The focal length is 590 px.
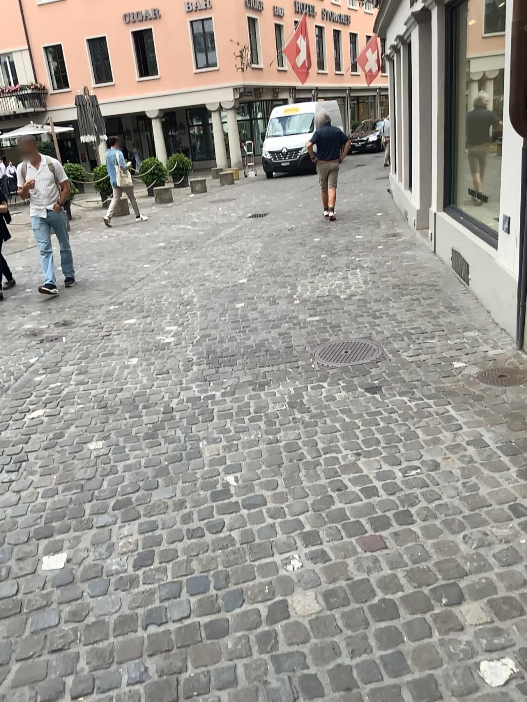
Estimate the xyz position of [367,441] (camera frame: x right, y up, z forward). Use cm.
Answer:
(56, -52, 309)

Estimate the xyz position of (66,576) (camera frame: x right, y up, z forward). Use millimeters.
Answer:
(-790, -936, 2355)

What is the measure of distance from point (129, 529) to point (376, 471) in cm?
117

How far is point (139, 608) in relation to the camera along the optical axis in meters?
2.14

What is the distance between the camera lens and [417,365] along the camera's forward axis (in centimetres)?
395

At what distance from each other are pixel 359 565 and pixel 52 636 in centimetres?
113

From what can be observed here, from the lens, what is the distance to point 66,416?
385cm

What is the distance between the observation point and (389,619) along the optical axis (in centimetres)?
194

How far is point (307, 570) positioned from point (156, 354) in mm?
2912

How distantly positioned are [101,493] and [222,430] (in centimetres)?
80

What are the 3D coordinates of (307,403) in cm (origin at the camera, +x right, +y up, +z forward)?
(28, -37, 363)

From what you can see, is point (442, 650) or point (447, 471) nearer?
point (442, 650)

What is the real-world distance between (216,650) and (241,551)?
1.62ft

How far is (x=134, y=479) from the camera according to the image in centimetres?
301

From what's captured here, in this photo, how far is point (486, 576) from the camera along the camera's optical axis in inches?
81.7

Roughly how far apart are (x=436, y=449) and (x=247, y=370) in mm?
1704

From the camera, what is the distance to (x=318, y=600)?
2.06m

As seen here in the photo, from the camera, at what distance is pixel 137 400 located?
398cm

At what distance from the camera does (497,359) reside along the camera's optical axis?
388 centimetres
